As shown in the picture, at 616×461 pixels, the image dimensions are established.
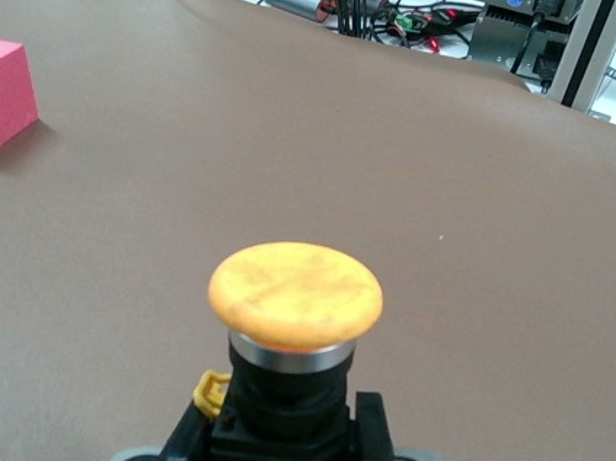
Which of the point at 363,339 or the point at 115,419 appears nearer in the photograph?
the point at 115,419

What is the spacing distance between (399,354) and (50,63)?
43.6 centimetres

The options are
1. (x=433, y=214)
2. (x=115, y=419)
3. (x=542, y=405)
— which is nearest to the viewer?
(x=115, y=419)

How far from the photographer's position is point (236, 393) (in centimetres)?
13.0

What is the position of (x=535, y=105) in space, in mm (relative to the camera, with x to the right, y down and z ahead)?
(228, -126, 561)

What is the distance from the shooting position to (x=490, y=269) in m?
0.352

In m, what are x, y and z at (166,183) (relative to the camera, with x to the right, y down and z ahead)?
(-0.097, -0.032, 0.392)

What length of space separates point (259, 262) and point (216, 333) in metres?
0.172

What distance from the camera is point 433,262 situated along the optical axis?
0.352m

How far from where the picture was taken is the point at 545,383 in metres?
0.283

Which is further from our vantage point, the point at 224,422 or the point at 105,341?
the point at 105,341

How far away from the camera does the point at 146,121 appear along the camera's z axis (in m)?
0.461

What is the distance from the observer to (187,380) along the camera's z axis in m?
0.266

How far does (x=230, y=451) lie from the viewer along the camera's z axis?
0.424ft

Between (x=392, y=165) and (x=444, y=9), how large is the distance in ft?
1.384

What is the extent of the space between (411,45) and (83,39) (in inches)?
14.95

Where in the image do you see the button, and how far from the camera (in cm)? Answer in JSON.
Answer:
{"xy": [296, 294], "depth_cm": 11.8}

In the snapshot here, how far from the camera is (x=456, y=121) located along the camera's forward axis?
513mm
